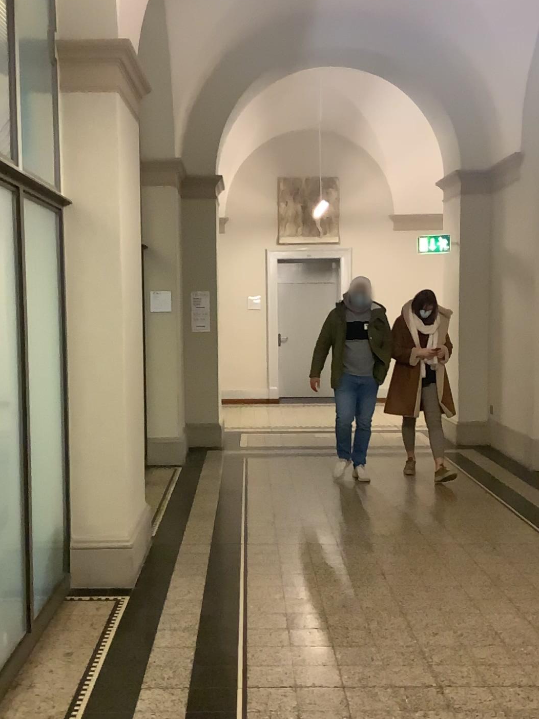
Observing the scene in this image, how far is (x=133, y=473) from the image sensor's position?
4.96 meters

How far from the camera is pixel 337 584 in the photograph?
15.0 feet

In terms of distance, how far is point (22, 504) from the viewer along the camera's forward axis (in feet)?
12.0

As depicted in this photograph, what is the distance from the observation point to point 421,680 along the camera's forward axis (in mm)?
3450

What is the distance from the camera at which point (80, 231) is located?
446 cm

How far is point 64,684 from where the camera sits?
3.38 m

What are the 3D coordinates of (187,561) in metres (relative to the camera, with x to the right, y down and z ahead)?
(-0.50, 1.23, 4.98)

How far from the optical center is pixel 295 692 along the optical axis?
3343mm

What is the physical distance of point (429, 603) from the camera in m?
4.31

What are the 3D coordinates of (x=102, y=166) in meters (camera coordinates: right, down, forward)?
(-0.95, -1.10, 4.60)

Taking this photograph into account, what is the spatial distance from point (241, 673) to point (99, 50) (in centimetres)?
334

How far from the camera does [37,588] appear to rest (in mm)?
4075

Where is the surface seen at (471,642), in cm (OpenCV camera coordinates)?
(94, 131, 383)
